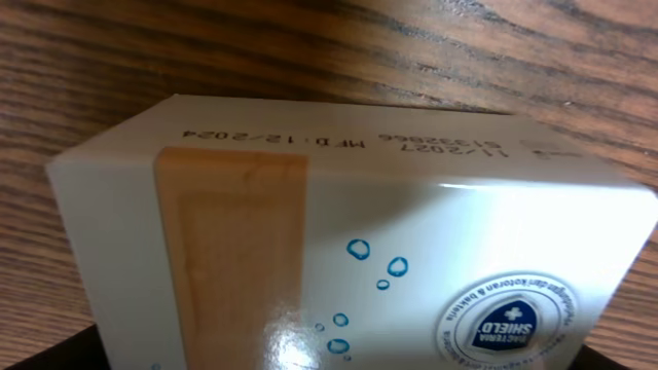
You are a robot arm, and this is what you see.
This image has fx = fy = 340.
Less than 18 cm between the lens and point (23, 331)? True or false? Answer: true
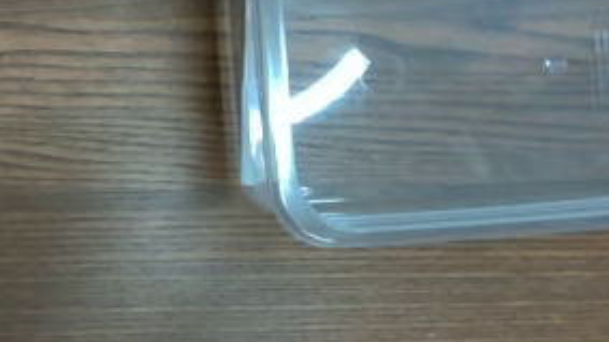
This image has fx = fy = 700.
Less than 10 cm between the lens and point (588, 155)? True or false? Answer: false
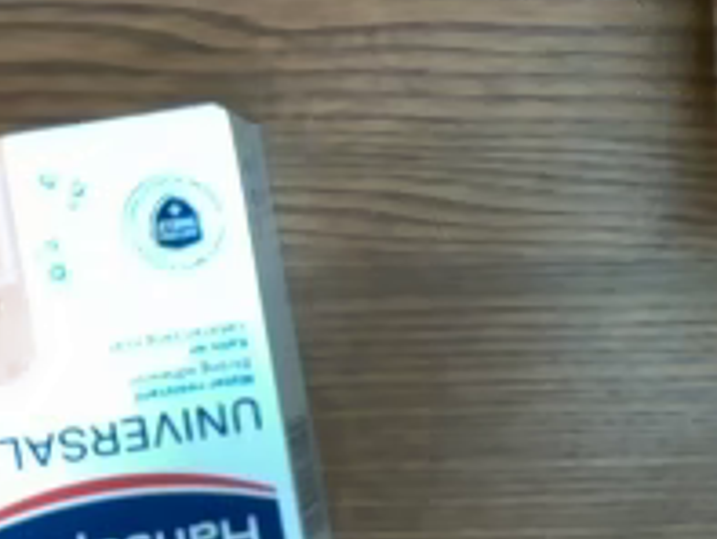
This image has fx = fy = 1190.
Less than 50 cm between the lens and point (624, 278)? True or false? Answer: true
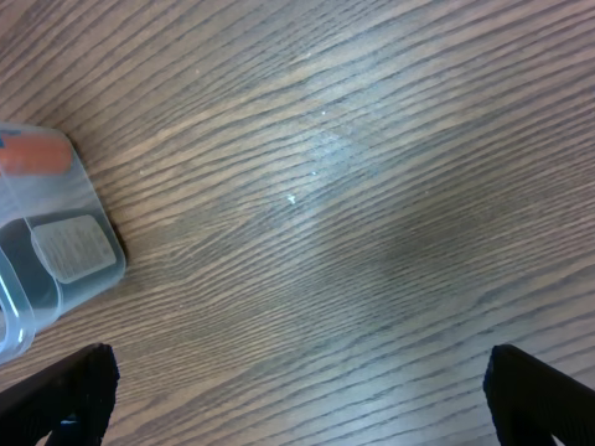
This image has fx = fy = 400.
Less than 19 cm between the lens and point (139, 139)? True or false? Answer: false
